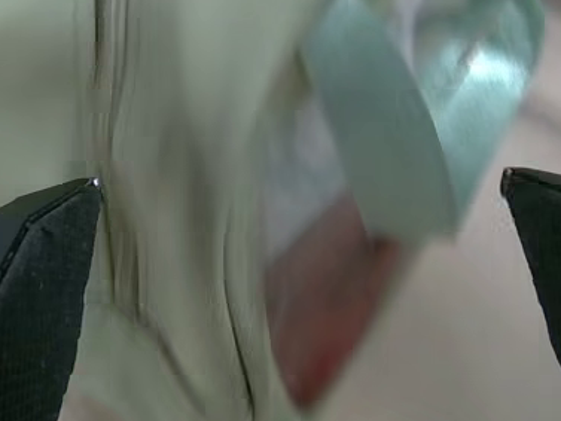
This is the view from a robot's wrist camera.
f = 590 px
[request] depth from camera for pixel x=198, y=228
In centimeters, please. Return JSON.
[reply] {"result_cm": 10.9}
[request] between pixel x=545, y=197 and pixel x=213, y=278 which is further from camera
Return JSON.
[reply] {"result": "pixel x=213, y=278"}
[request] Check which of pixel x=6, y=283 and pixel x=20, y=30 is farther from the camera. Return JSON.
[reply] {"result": "pixel x=20, y=30"}
